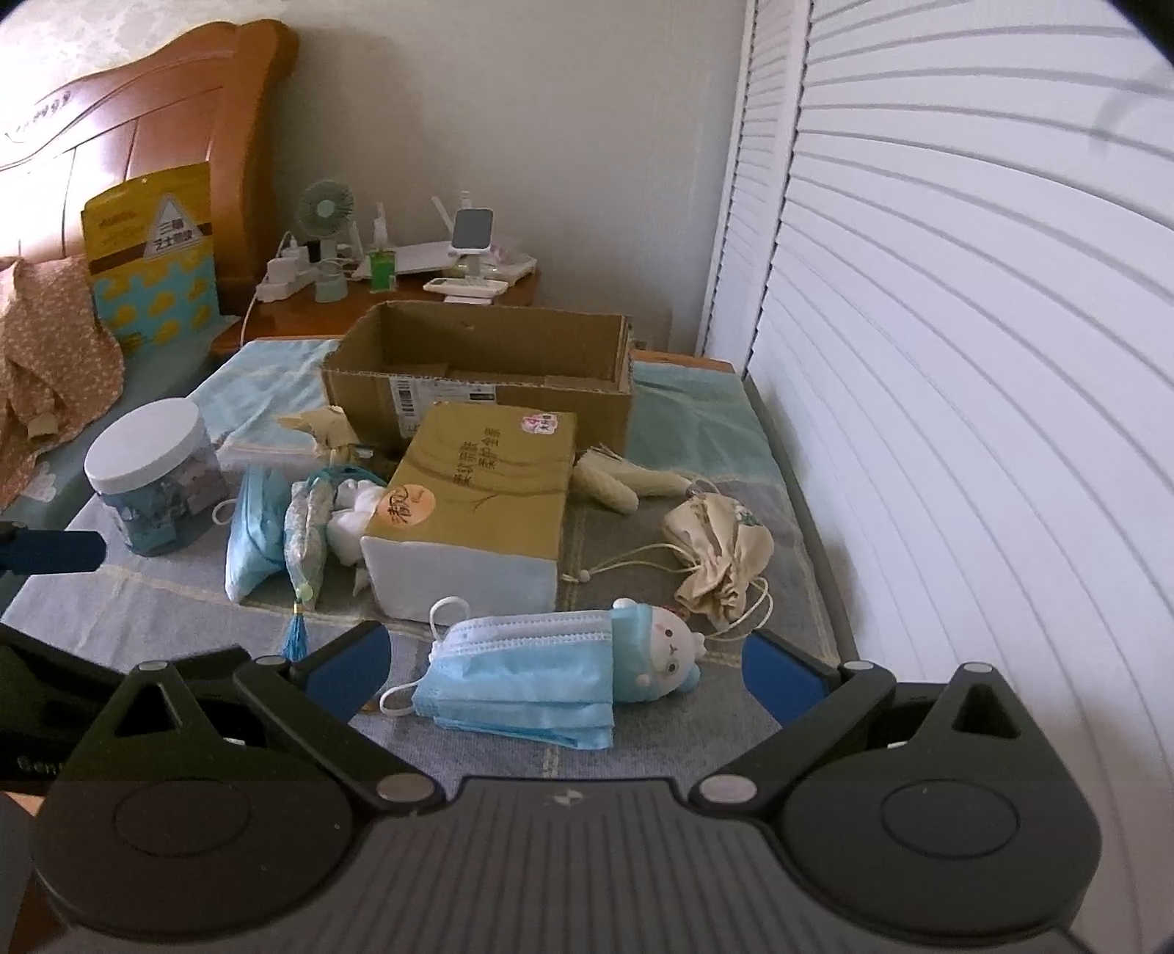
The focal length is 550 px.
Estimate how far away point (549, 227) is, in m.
0.976
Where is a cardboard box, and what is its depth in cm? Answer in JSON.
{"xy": [405, 356], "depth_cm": 49.0}
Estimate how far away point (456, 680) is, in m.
0.228
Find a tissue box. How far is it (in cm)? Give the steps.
Pixel: (467, 518)
Edges: (380, 502), (561, 525)
Size in the image = sqrt((561 - 380)**2 + (525 - 502)**2) = 182 px
Physical size ~ 9.3 cm
Depth = focal length * physical size / size in the image = 550 * 9.3 / 182 = 28.1 cm
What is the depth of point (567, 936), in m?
0.036
